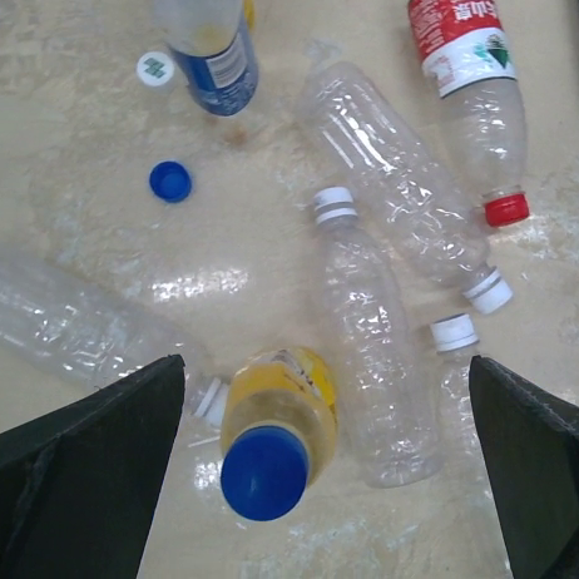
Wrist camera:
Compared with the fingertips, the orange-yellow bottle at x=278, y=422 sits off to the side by nineteen millimetres left.
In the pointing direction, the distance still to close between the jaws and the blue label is one hundred ninety-five millimetres.
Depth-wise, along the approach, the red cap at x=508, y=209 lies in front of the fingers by one hundred ninety-nine millimetres.
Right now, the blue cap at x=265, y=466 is forty-four millimetres from the gripper tips.
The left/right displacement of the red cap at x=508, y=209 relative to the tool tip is one hundred twenty-five millimetres right.
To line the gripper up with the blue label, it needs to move sixty-five millimetres left.
